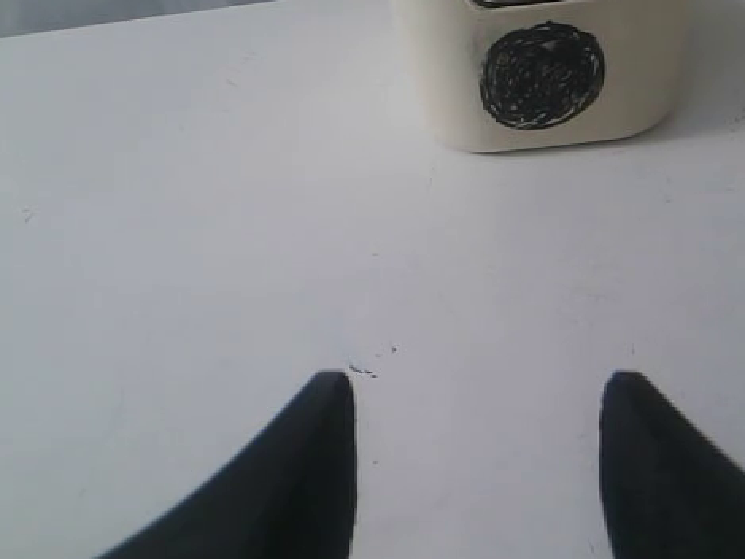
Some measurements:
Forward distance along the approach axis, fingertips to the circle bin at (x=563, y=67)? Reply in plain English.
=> Along the gripper's pointing direction, the circle bin at (x=563, y=67) lies ahead of the fingertips by 308 mm.
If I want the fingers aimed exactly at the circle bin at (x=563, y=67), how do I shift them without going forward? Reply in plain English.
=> The gripper is lined up with the circle bin at (x=563, y=67) once it moves 48 mm right and 3 mm up.
